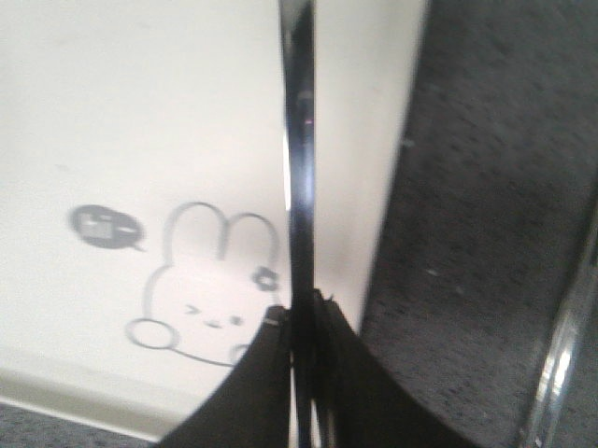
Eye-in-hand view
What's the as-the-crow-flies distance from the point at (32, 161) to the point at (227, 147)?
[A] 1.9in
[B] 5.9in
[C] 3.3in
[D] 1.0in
[C]

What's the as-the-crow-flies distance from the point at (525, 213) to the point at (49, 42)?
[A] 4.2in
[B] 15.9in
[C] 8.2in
[C]

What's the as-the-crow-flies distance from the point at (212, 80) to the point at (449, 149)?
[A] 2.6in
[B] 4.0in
[B]

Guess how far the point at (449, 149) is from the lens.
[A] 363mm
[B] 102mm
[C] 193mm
[C]

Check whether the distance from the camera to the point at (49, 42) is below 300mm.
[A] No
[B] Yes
[B]

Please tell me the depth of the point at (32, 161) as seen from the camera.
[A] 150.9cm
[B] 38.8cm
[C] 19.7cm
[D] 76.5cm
[C]

